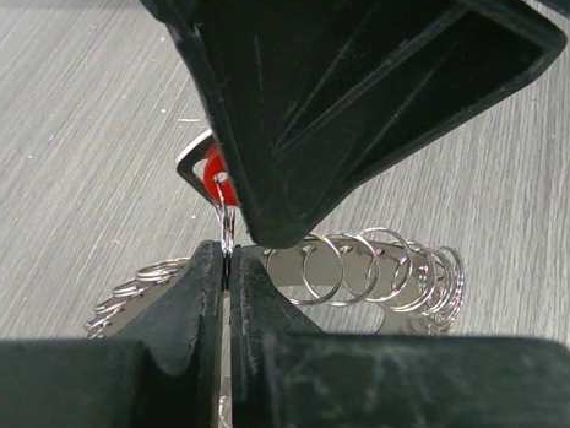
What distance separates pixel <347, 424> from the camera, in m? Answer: Approx. 0.032 m
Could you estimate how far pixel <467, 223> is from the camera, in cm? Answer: Approx. 30.3 cm
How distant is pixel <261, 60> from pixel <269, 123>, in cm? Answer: Approx. 1.5 cm
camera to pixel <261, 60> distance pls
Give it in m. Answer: Approx. 0.090 m
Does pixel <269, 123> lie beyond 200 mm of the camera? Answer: No
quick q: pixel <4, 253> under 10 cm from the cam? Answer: No
